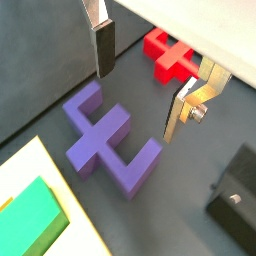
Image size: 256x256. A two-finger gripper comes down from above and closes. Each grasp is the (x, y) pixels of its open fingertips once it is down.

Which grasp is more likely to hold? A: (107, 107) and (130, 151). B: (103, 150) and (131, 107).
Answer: A

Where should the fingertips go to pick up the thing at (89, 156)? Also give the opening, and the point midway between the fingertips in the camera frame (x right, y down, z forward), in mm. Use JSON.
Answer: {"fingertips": [[96, 120], [131, 145]], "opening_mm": 71, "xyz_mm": [-19, 4, 262]}

